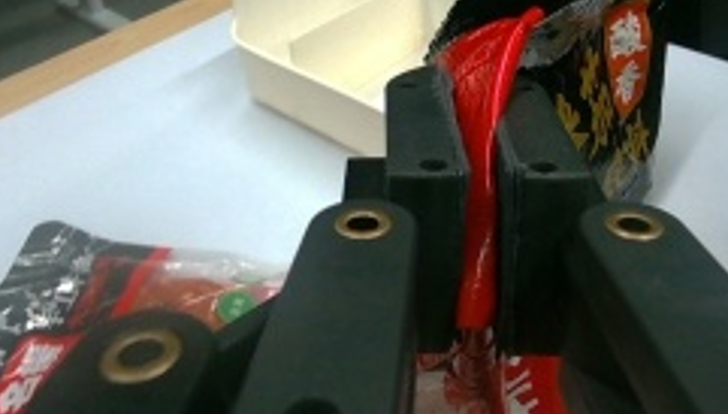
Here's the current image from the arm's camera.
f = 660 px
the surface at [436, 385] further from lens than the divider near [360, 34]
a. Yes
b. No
b
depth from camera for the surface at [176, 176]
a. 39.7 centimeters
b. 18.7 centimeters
a
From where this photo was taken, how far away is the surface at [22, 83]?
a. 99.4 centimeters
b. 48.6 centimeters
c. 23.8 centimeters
b
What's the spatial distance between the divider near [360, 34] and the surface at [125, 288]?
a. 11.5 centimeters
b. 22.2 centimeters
b
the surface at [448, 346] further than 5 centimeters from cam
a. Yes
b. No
a
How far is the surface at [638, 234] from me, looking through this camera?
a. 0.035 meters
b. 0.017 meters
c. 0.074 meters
c
